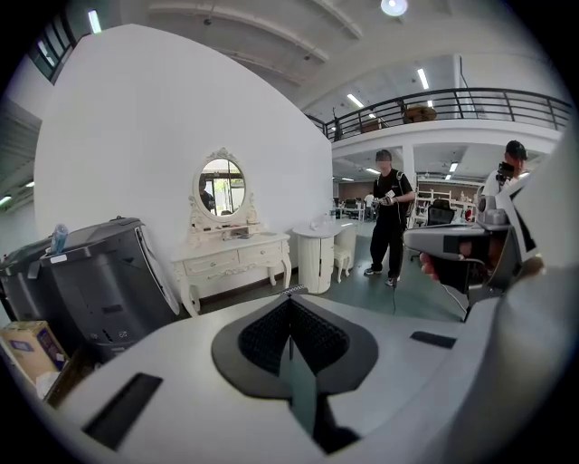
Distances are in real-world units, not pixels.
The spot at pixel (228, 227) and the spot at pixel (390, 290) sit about 2.07m from each other.
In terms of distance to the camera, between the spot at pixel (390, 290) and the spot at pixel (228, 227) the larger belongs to the spot at pixel (390, 290).
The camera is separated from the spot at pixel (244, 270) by 1.08m.
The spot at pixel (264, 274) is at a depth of 1.73m.
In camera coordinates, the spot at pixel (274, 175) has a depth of 1.54m.
